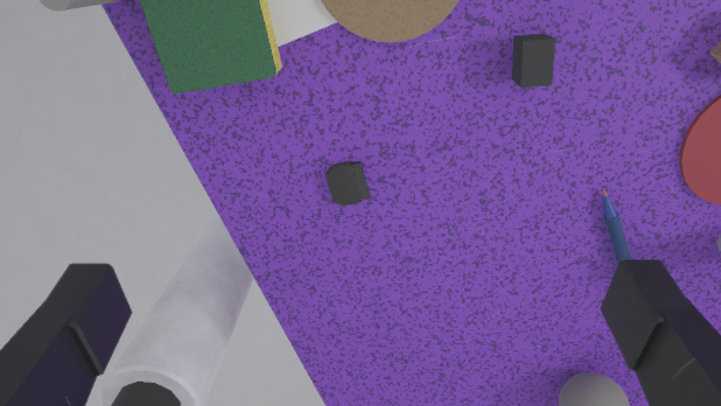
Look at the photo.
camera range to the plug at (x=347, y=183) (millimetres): 368
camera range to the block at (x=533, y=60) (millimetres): 310
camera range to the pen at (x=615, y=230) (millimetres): 374
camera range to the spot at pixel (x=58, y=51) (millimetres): 1259
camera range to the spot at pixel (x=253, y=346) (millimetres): 1644
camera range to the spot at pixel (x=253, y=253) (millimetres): 406
